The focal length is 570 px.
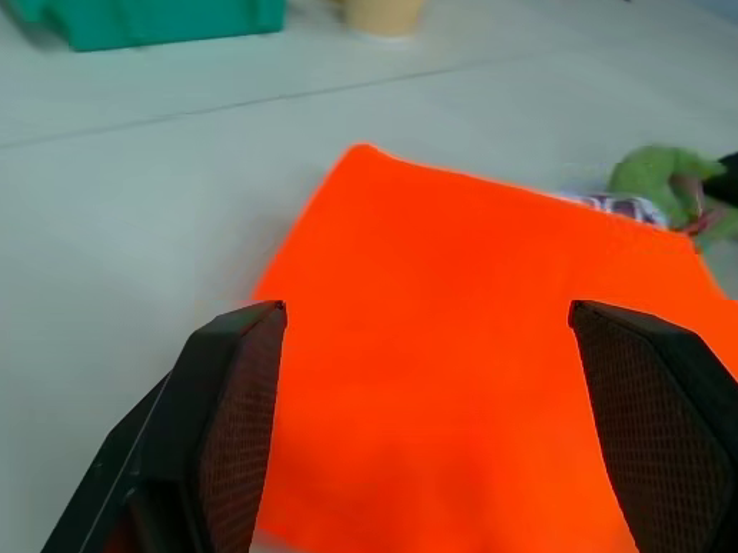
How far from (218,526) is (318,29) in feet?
1.361

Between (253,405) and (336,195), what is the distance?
13.5cm

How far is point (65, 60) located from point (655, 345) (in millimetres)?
349

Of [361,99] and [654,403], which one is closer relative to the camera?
[654,403]

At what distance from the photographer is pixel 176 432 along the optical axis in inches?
2.52

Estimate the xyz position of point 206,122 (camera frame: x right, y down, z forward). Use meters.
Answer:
(-0.086, -0.082, 0.299)

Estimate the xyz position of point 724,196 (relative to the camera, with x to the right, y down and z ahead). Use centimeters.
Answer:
(18.0, -4.1, 28.1)

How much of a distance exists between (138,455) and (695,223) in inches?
11.35

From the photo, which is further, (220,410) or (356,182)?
(356,182)

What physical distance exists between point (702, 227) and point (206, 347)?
0.277 meters

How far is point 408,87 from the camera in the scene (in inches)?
14.82

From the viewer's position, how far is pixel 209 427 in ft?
0.211

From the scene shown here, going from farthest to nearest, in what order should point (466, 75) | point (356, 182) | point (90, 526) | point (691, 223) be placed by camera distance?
point (466, 75) > point (691, 223) > point (356, 182) > point (90, 526)

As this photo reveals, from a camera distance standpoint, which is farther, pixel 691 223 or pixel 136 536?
pixel 691 223

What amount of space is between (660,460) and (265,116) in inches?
11.17

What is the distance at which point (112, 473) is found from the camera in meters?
0.062

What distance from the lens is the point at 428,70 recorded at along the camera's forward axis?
0.404 m

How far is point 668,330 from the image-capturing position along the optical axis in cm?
7.9

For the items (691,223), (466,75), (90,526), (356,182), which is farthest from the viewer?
(466,75)

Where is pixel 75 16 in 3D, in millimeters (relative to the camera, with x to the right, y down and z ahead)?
(-164, -146, 315)

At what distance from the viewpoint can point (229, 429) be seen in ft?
0.231

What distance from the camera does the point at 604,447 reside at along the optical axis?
0.092 m

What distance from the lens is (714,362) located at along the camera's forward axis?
0.071 meters
